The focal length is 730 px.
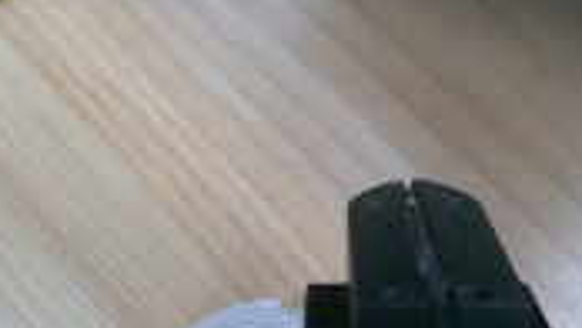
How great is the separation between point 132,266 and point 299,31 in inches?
3.10

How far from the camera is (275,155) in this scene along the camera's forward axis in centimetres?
19.7

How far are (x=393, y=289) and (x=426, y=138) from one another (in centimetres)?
11.4

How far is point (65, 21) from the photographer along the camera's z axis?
0.222 m

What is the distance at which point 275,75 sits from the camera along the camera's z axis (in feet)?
0.667

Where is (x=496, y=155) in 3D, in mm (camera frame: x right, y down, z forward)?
(53, -2, 185)

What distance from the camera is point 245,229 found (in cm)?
19.4

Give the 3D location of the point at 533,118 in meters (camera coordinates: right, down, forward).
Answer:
(0.063, -0.012, 0.185)

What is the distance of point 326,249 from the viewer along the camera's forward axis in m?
0.188

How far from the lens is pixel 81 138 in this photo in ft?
0.690

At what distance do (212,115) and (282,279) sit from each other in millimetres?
50

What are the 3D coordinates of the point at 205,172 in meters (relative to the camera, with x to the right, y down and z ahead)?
(-0.023, 0.002, 0.200)

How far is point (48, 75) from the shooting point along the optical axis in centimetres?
21.8

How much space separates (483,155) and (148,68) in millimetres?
97

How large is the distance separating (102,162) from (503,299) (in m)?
0.152

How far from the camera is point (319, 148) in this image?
195mm

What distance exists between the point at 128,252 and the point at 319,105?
6.5 centimetres

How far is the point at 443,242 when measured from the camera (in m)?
0.089
